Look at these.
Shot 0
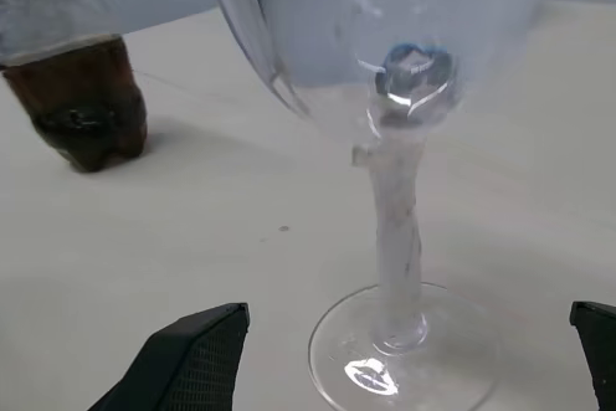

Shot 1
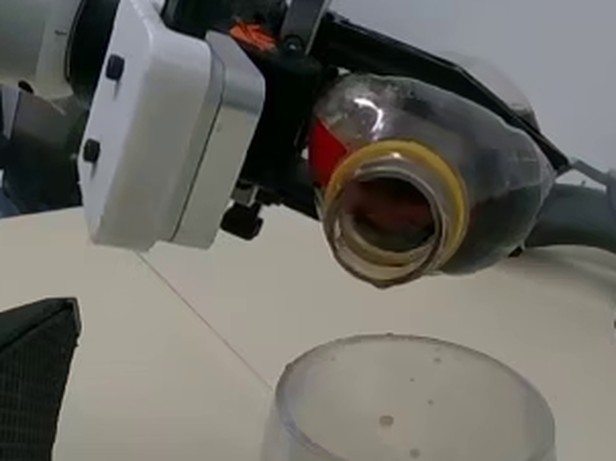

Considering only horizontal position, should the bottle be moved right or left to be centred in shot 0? Right
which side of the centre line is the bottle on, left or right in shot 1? Right
